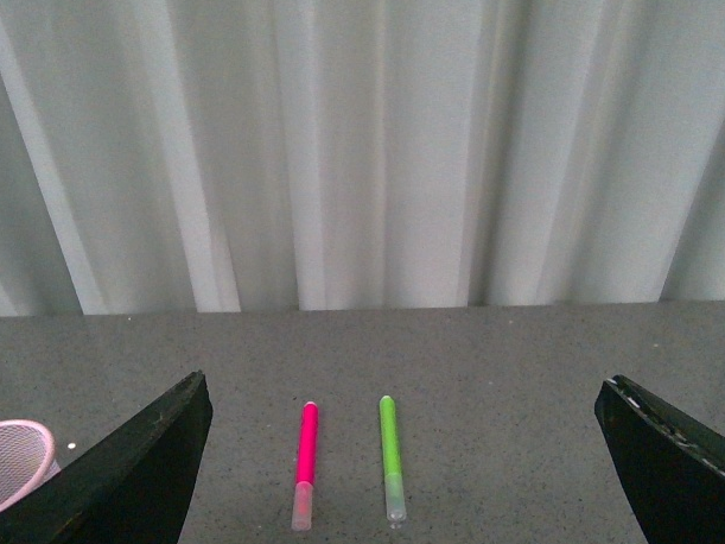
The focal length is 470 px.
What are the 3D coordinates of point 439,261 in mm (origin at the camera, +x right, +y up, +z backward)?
(104, 14, -641)

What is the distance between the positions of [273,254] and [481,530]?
17.04 inches

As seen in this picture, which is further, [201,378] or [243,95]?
[243,95]

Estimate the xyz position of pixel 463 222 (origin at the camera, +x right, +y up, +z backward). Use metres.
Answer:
(0.128, 0.063, -0.605)

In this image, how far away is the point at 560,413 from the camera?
48.4 cm

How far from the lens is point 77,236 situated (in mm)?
588

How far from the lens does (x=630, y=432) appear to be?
0.088 meters

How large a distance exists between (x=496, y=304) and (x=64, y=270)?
61.9cm

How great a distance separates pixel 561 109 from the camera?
1.768 ft

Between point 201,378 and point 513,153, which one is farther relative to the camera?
point 513,153

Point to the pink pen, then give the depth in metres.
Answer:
[307,453], 0.427 metres

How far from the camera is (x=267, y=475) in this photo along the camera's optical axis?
16.50 inches

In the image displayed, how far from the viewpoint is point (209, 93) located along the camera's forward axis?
0.524 meters

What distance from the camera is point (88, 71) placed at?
51.7cm

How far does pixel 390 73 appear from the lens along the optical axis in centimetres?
53.6

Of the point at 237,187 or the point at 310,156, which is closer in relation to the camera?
the point at 310,156

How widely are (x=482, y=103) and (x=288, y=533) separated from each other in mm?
470

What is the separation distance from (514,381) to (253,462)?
293 millimetres
